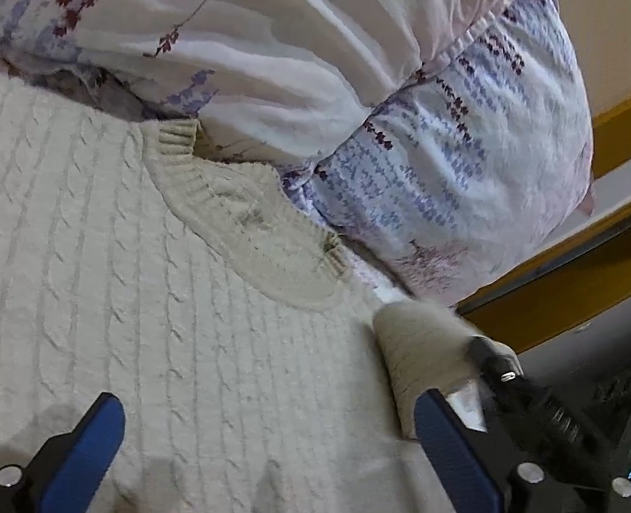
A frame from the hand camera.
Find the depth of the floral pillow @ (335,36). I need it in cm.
21.1 cm.

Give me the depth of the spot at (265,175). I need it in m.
0.258 m.

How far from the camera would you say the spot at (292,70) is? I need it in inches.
8.5 in.

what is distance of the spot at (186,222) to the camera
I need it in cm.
20.0 cm.

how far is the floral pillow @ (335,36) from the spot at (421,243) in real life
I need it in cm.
27.8 cm.

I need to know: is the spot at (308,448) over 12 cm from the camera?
Yes.

